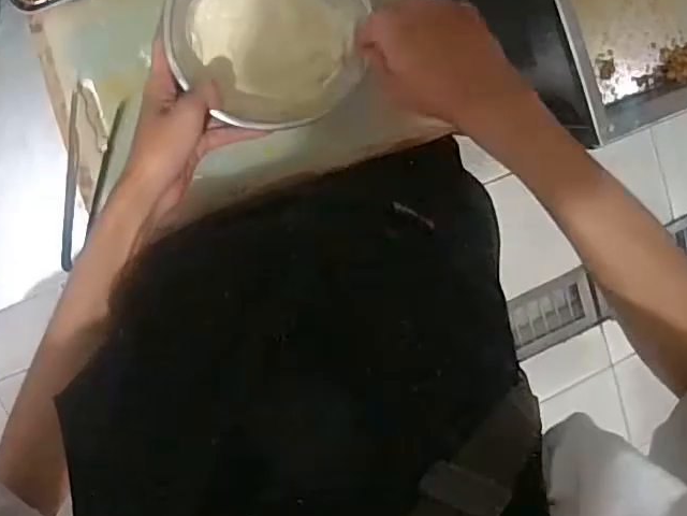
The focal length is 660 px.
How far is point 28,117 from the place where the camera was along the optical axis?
0.585 metres

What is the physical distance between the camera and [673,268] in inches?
15.94

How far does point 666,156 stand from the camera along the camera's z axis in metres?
1.601

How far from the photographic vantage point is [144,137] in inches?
18.72

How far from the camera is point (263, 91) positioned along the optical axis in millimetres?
586

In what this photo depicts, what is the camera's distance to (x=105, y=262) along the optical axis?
460 millimetres

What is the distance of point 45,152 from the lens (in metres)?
0.590
